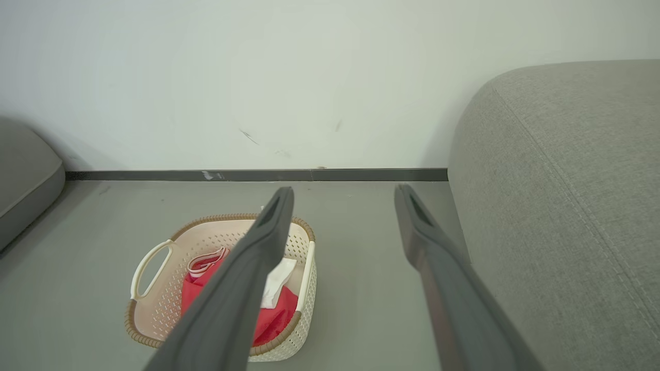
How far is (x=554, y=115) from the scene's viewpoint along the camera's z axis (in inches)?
11.13

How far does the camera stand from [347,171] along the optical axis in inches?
28.55

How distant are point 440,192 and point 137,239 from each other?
0.839 metres

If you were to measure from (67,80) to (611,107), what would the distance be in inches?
43.09

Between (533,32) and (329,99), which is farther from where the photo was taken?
(329,99)

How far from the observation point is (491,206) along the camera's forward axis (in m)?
0.332

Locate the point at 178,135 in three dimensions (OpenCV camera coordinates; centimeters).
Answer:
(-43.6, -13.6, 72.9)

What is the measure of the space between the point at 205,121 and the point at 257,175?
8.31 inches

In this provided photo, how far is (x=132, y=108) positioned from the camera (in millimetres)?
685

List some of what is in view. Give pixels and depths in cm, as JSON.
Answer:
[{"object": "basket", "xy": [155, 288], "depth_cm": 43.2}]

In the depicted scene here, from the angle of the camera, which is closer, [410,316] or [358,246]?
[410,316]

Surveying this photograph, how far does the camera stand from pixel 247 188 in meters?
0.790

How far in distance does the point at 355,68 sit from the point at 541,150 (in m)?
0.365

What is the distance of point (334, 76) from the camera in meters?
0.538

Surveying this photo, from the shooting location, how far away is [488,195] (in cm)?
34.1

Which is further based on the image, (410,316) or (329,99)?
(329,99)

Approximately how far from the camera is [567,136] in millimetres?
257

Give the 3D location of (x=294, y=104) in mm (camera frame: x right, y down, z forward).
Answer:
(-83, -185, 604)
